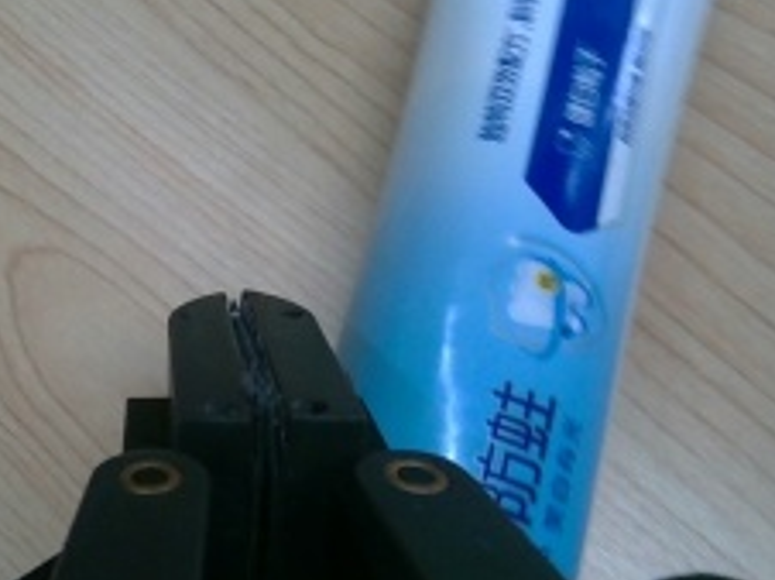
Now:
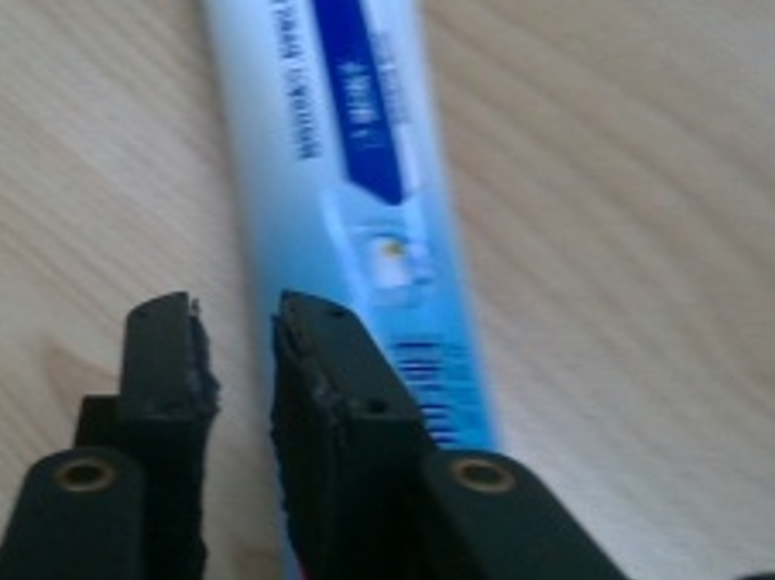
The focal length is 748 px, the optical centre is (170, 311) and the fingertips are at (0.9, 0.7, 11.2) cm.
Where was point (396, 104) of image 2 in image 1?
[624, 116]
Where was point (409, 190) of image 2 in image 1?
[598, 222]
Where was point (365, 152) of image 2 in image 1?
[560, 157]
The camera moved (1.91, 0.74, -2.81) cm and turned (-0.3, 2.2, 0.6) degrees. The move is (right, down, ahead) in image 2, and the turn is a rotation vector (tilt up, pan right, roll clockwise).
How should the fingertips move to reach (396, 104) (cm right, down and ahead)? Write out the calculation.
In image 1: (624, 116)
Lens distortion: small
Corrected for the turn = (624, 116) rotated by (0.3, -2.2, -0.6) degrees = (584, 112)
Disparity in x = 584 − 396 = 188 px
Pixels from centre = 584 − 170 = 414 px
Depth = (focal length × move right − pixels from centre × move ahead) ÷ disparity = (748 × 1.91 − 414 × (-2.81)) ÷ 188 = (1428.68 − (-1163.34)) ÷ 188 = 2592.02 ÷ 188 = 13.8 cm
Right of the camera = (x − centre x) × depth ÷ focal length = (396 − 170) × 13.8 ÷ 748 = 4.2 cm
Down from the camera = (y − centre y) × depth ÷ focal length = (104 − 311) × 13.8 ÷ 748 = -3.8 cm
Offset = (right, down, depth) − fingertips = (4.2, -3.8, 13.8) − (0.9, 0.7, 11.2) = (3.3, -4.5, 2.6) cm
Between the fingers? no
